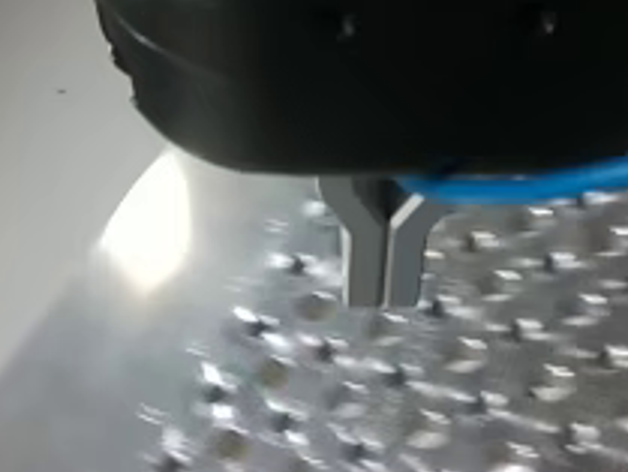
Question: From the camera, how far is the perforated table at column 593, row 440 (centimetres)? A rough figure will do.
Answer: The perforated table at column 593, row 440 is at a depth of 19 cm.

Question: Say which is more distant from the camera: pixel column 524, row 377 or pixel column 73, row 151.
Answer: Ranking pixel column 524, row 377 and pixel column 73, row 151 by depth, the farther comes out as pixel column 73, row 151.

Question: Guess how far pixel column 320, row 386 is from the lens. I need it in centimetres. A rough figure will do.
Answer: Pixel column 320, row 386 lies at roughly 21 cm from the camera.

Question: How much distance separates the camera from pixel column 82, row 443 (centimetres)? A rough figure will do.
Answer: Pixel column 82, row 443 sits 22 cm from the camera.

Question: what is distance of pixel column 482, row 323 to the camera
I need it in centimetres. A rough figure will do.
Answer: Pixel column 482, row 323 lies at roughly 21 cm from the camera.

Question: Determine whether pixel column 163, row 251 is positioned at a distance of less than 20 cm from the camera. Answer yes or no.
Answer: no

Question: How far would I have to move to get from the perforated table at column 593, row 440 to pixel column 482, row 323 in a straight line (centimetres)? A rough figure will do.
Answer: Between the perforated table at column 593, row 440 and pixel column 482, row 323, the distance is 4 cm.

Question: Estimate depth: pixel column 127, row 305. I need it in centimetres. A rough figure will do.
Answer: The range from the camera to pixel column 127, row 305 is 24 cm.

